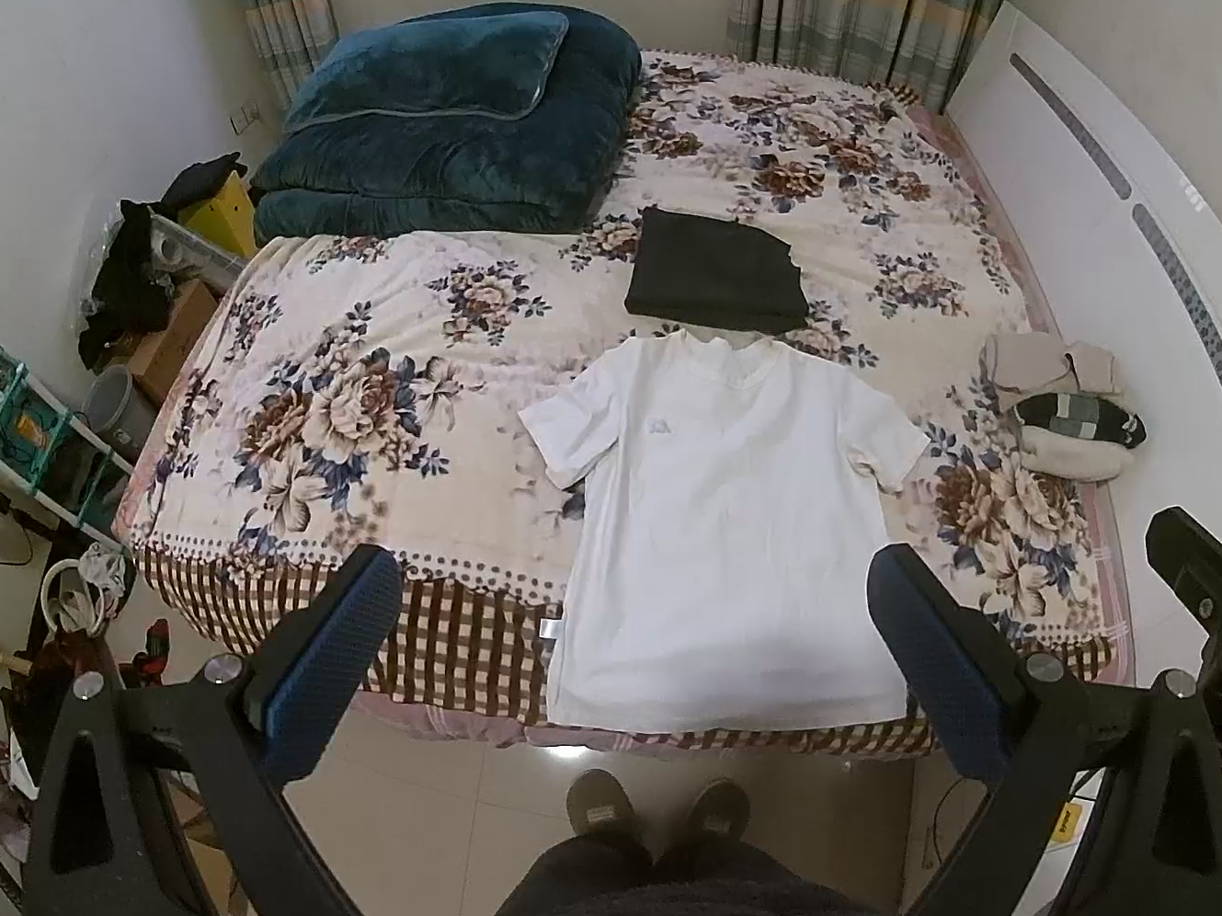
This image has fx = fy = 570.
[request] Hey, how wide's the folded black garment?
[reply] 0.300 m
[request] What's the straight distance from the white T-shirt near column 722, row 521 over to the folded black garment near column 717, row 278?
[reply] 0.418 m
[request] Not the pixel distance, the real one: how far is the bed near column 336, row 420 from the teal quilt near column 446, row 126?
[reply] 0.694 m
